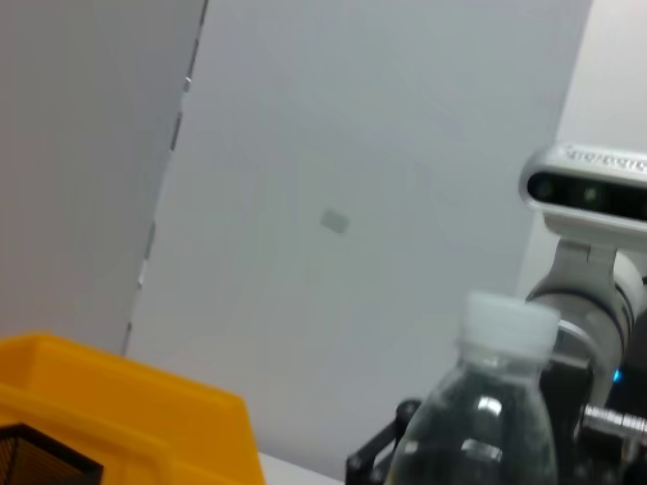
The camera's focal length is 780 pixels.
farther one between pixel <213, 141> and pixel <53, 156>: Pixel <213, 141>
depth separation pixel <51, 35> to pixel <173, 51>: 192 millimetres
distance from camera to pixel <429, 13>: 820 millimetres
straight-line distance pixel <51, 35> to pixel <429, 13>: 390 millimetres
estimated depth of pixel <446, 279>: 835 millimetres
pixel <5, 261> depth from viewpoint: 637 millimetres
